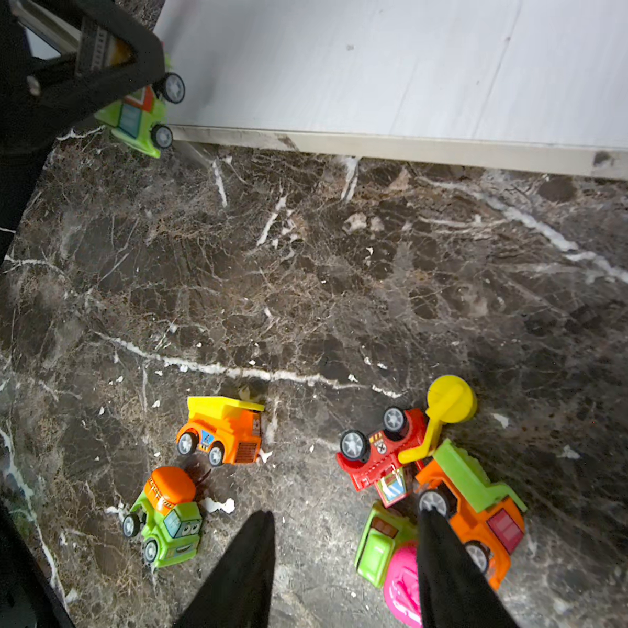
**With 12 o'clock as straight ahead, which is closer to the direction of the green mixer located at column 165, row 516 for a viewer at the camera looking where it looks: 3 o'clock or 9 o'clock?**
9 o'clock

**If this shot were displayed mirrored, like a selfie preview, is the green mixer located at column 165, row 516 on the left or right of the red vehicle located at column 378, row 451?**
right

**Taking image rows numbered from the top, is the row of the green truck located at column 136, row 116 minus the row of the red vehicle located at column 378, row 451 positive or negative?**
negative

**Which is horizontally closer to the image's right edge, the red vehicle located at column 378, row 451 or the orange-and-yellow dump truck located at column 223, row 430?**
the red vehicle

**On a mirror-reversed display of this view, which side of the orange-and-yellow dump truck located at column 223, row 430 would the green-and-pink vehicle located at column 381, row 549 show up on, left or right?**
left

